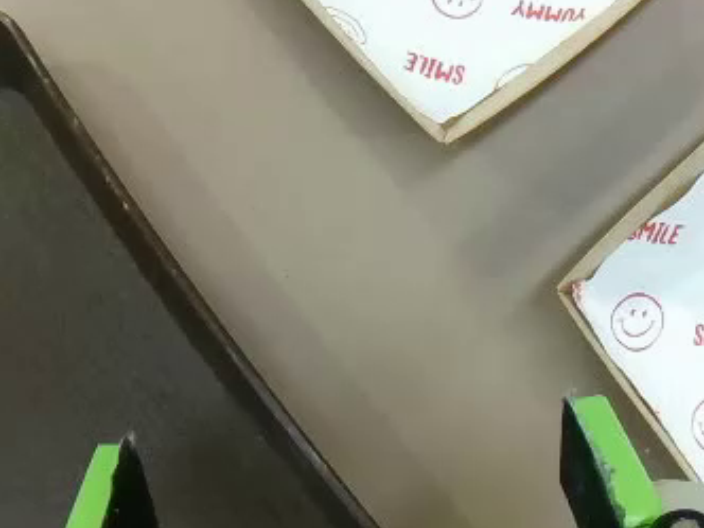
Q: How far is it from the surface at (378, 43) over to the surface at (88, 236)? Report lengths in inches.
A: roughly 4.8 inches
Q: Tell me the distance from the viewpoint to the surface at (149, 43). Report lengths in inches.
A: roughly 10.3 inches
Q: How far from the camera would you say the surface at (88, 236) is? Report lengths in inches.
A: roughly 10.1 inches
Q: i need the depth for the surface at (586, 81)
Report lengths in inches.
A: roughly 9.6 inches
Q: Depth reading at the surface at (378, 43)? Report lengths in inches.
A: roughly 9.8 inches
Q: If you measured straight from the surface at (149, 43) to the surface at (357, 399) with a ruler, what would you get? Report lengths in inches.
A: roughly 5.7 inches
